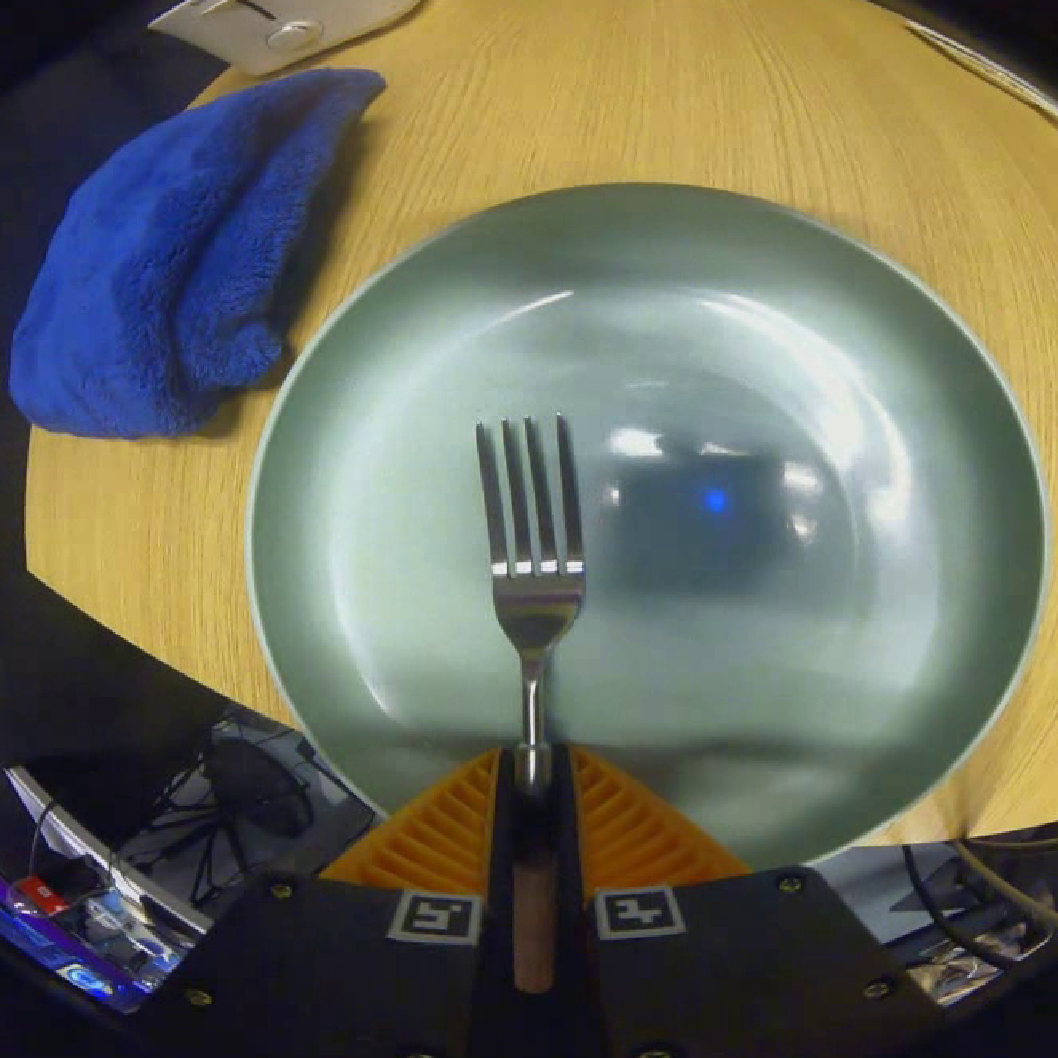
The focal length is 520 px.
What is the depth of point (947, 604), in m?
0.099
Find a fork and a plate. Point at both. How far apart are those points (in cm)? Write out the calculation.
Fork: pixel (541, 581), depth ≈ 13.3 cm
Plate: pixel (789, 656), depth ≈ 12.1 cm
Offset across the image ≈ 6.9 cm
Depth offset = 13.3 − 12.1 = 1.2 cm
Straight-line distance = √(offset across the image² + depth offset²) = √(6.9² + 1.2²) = 7.0 cm
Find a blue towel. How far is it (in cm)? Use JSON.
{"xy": [144, 334], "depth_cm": 10.6}
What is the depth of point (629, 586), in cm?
13.0
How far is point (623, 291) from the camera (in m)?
0.121
